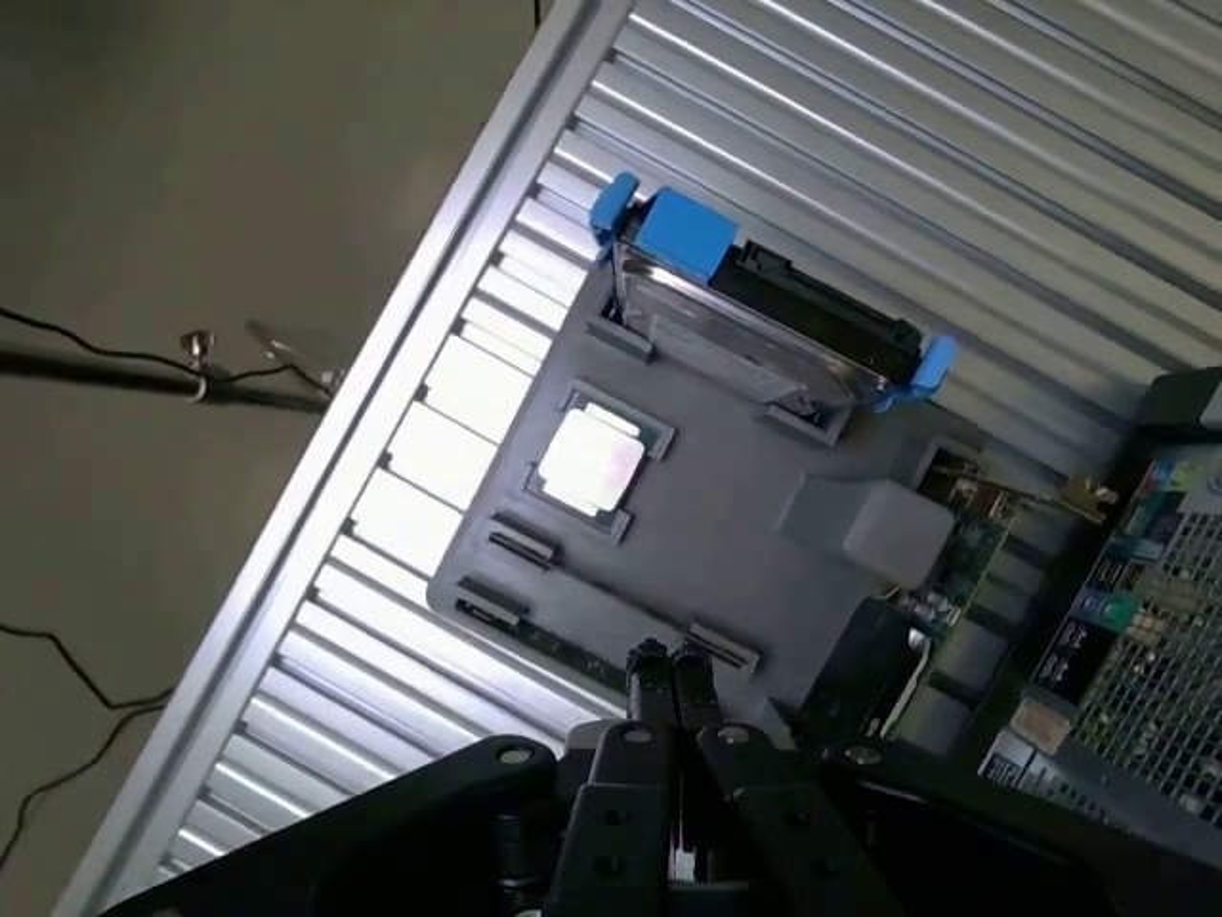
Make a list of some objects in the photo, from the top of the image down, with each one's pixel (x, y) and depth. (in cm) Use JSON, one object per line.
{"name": "green circuit board", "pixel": [986, 514], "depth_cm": 30.8}
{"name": "gray plastic block", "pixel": [894, 533], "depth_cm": 23.9}
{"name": "black plastic part", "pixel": [867, 671], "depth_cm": 31.9}

